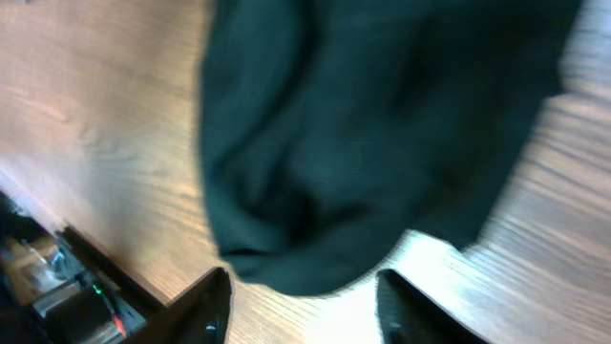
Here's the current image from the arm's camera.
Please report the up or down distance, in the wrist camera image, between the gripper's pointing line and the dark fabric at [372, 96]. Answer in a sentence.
I'd say 1.6 inches up.
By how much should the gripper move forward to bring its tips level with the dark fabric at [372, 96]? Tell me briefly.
3.3 inches along the approach axis.
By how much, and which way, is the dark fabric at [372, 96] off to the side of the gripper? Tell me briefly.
Something like 1.4 inches to the right.
